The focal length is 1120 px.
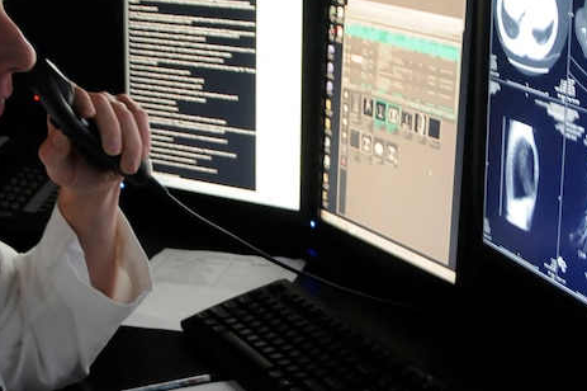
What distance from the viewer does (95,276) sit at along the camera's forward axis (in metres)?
1.49

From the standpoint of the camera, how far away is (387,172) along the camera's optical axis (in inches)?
60.4

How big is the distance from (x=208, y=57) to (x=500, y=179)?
588 mm

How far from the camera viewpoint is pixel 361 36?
4.99 ft

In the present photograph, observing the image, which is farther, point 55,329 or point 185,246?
point 185,246

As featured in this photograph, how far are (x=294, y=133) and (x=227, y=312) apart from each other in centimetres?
35

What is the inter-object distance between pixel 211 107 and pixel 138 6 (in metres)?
0.21

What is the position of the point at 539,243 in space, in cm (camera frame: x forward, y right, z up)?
(130, 29, -6)

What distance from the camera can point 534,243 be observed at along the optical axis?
1.31 metres

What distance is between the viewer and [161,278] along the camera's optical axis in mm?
1679

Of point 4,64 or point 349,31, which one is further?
point 349,31

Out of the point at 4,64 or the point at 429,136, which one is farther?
the point at 429,136

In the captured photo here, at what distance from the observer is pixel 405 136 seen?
1.48m

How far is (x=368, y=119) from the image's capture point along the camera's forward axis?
1.55m

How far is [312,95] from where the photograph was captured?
5.39ft

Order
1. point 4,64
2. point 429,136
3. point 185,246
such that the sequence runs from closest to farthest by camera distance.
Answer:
point 4,64 → point 429,136 → point 185,246

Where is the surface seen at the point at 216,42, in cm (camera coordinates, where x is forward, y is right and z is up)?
(173, -12, 24)

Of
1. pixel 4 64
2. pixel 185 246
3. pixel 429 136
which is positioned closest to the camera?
pixel 4 64

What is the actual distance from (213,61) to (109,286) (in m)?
0.44

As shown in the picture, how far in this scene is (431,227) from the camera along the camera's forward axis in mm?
1472

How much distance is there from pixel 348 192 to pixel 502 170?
329mm

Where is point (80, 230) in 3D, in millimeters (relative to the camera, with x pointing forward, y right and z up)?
(1481, -281, -46)

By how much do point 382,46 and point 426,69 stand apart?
0.30ft
